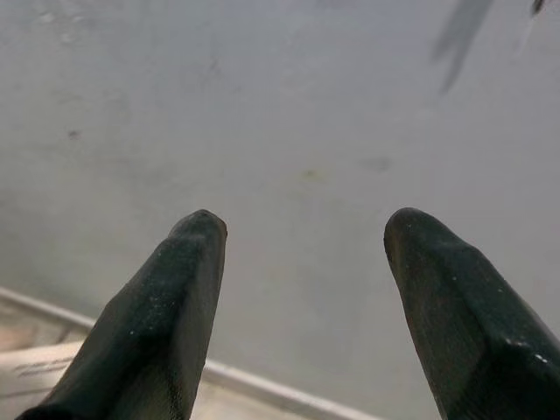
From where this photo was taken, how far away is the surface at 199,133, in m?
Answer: 0.398 meters
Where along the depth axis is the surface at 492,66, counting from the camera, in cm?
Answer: 25.9 centimeters
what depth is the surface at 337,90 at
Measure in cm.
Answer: 31.3 centimeters
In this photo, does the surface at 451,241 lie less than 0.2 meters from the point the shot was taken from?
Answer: yes
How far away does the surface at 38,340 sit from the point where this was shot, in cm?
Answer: 94.4 centimeters
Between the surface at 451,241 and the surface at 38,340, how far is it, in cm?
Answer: 115.6 centimeters
